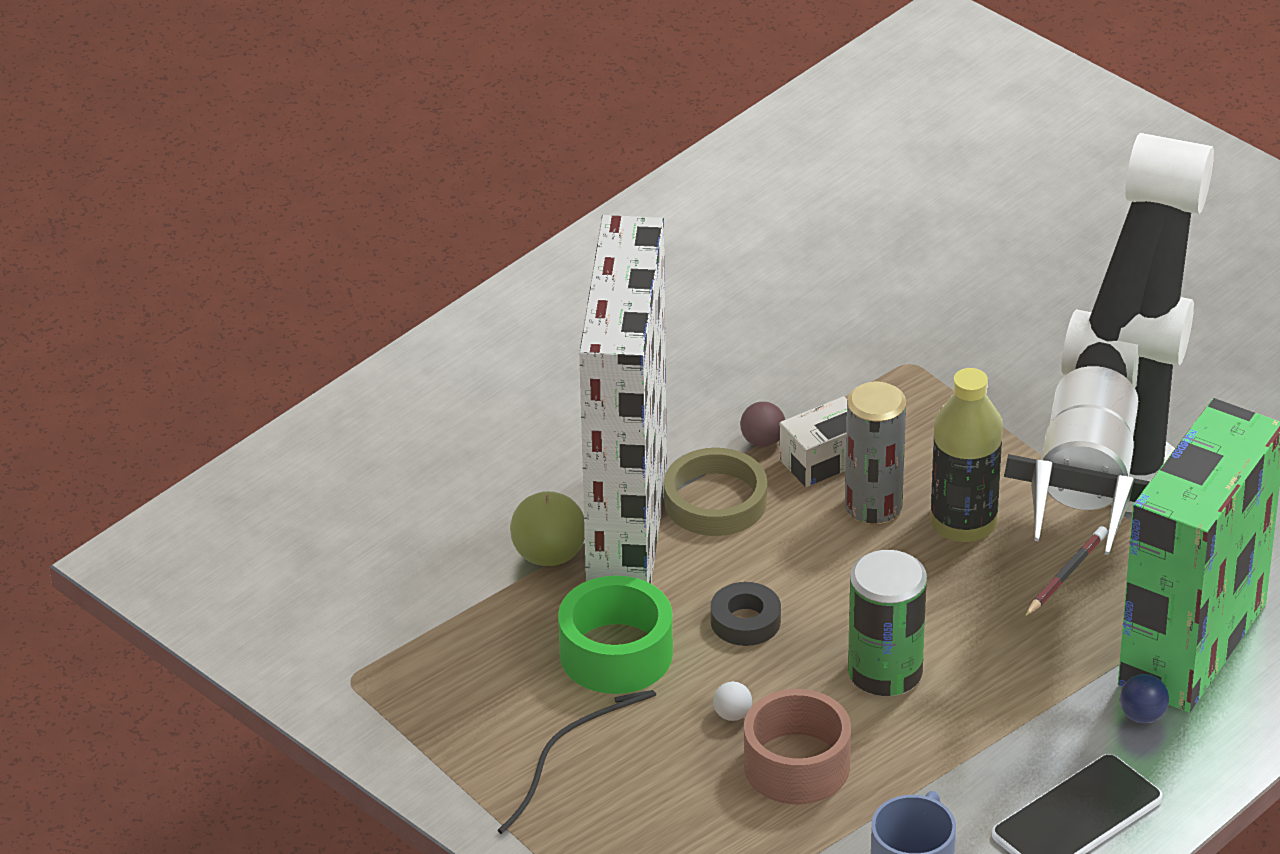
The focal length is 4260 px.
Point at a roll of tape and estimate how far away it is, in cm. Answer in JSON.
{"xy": [745, 626], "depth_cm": 378.0}
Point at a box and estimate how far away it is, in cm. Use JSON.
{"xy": [624, 398], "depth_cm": 365.9}
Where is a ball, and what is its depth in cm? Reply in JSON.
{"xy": [761, 424], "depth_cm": 395.8}
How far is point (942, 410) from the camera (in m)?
3.825
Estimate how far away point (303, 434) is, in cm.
401.1
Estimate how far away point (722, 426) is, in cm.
401.2
